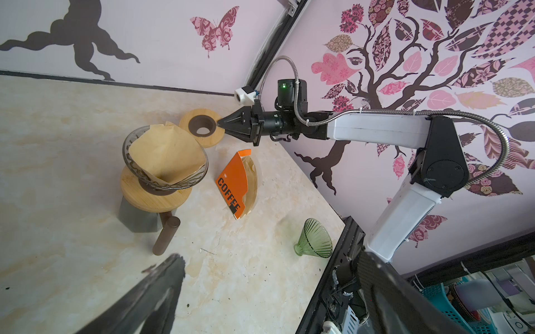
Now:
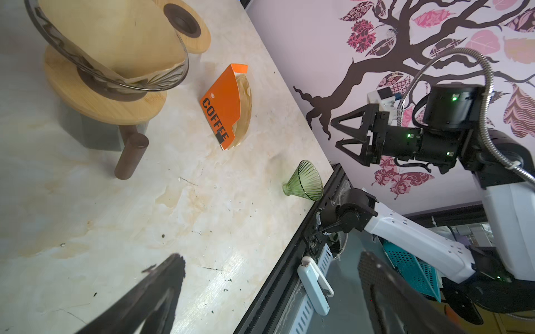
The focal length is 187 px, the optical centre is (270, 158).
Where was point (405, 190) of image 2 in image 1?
[423, 235]
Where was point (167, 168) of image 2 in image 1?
[190, 241]
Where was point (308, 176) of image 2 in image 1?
[316, 233]
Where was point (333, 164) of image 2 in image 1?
[344, 218]
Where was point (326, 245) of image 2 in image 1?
[349, 308]
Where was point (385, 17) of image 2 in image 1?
[357, 92]
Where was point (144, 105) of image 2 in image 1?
[177, 195]
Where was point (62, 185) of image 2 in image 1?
[115, 265]
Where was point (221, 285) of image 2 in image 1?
out of view
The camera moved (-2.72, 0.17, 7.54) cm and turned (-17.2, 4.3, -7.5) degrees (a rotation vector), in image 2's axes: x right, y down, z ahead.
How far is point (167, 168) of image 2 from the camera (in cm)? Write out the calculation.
Match in image 1: (190, 241)
Lens distortion: small, but non-square pixels can throw off triangulation
Depth by eye ≈ 30.6 cm
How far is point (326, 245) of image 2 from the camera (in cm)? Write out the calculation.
Match in image 1: (349, 308)
Lens distortion: small, but non-square pixels can throw off triangulation
Depth by eye ≈ 50.9 cm
